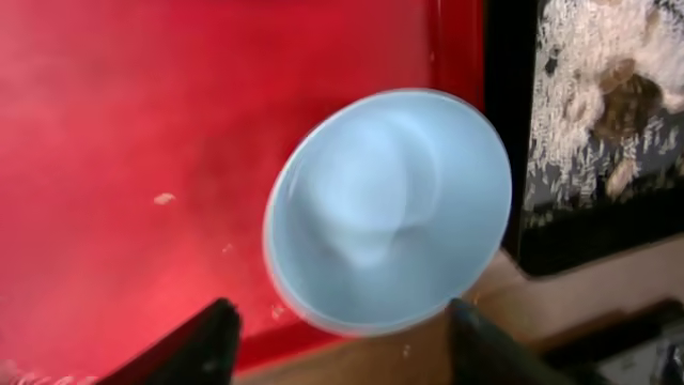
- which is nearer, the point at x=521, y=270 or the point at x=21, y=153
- The closer one is the point at x=21, y=153.
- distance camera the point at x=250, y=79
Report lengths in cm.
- 15.5 cm from the camera.
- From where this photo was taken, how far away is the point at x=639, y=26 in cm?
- Looks like 19.8 cm.
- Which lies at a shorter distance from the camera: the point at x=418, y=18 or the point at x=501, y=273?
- The point at x=418, y=18 is nearer.
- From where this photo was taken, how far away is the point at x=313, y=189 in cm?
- It's 17.7 cm away.
